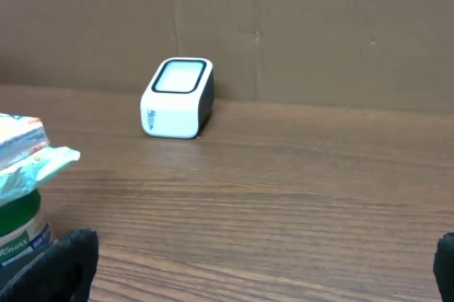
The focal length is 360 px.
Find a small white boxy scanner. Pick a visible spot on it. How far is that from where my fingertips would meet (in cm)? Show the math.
Where the fingertips would meet: at (266, 248), depth ≈ 9.5 cm
Small white boxy scanner: at (178, 94), depth ≈ 52.0 cm
Forward = object depth - fingertip depth = 52.0 - 9.5 = 42.5 cm
Right of the fingertips ≈ -12.9 cm
Down from the fingertips ≈ -6.9 cm
Distance = √(forward² + right² + down²) = √(42.5² + (-12.9)² + (-6.9)²) = 44.9 cm
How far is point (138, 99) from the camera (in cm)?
68.0
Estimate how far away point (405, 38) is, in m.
0.554
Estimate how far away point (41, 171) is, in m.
0.283
